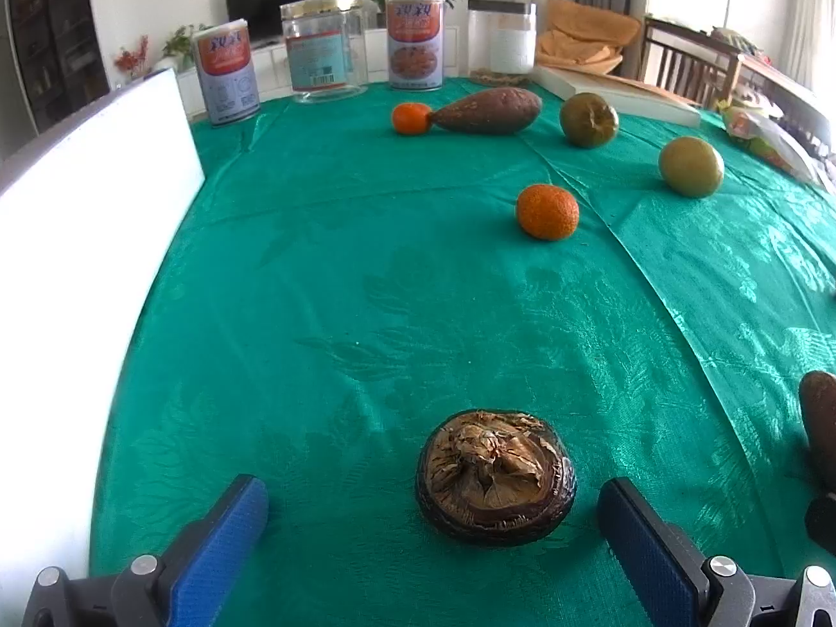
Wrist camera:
**Estimate the true distance between the dark brown wrinkled fruit at pixel column 496, row 484 and the flat white box at pixel column 622, row 97. Measure in centimeters. Number only.**
47.7

**depth from camera for the flat white box
Measure in centimeters. Number only.**
34.6

**Could you tell me whether the dark brown wrinkled fruit would fit into a gap 3 cm wide? Yes or no?**
No

**Find the depth of the dark brown wrinkled fruit. Measure in centimeters. Number only.**
9.3

